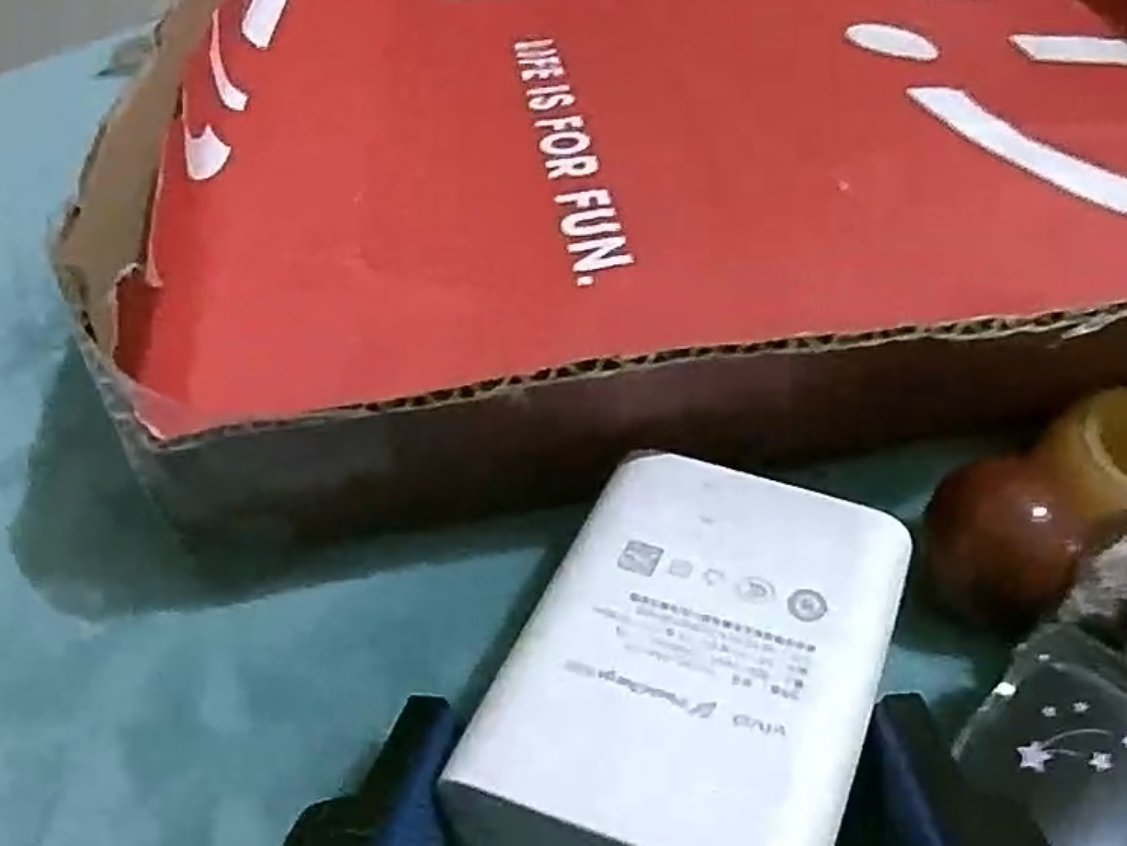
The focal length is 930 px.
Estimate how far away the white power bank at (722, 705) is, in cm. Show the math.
Real size ≈ 4.4 cm
Opposite edges: (512, 640), (863, 750)
Size in pixels = √((863 - 512)² + (750 - 640)²) = 368 px
Depth = focal length · real size / size in pixels = 930 · 4.4 / 368 = 11.1 cm
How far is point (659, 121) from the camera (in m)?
0.24
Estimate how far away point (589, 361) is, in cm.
11.8
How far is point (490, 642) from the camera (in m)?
0.14
